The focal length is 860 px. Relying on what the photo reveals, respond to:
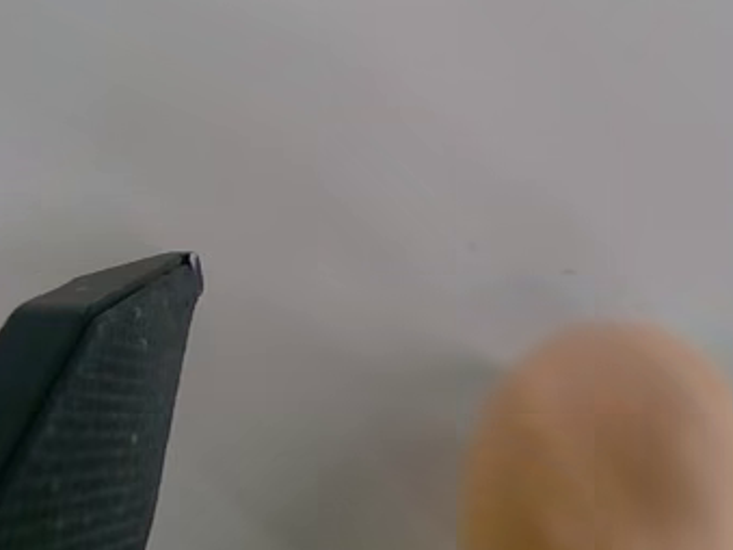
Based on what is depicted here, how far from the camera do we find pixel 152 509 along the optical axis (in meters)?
0.090

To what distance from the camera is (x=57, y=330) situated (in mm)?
75

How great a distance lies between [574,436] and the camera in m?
0.125

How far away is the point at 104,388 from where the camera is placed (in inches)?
3.03

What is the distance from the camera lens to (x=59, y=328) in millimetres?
75
